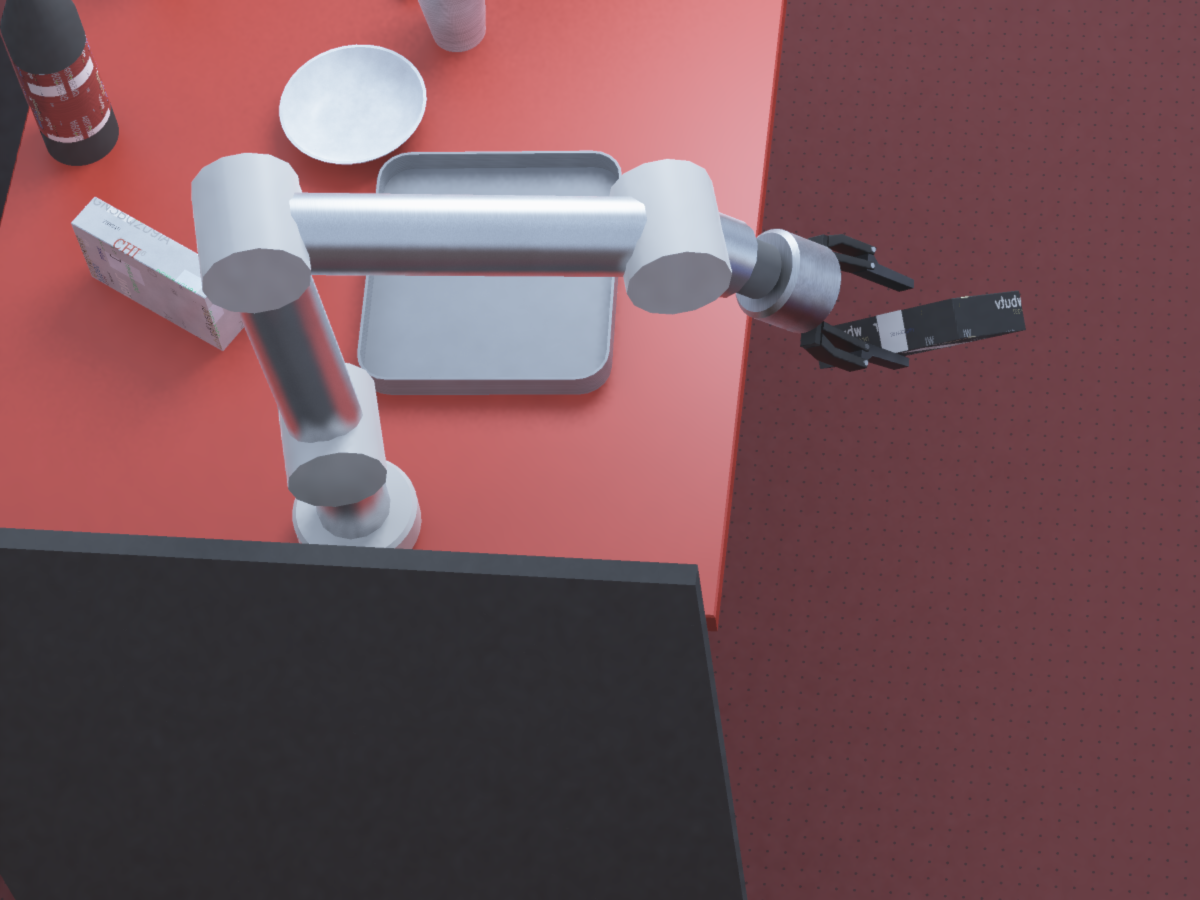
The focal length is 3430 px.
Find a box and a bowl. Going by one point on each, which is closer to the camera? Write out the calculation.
Box: pixel (940, 324), depth ~ 299.2 cm
Bowl: pixel (352, 104), depth ~ 345.7 cm
Comparison: 299.2 < 345.7
Closer to the camera: box
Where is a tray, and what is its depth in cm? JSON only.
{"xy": [491, 312], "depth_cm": 330.9}
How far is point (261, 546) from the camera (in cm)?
291.7
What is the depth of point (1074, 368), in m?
4.288
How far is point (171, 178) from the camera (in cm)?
343.5
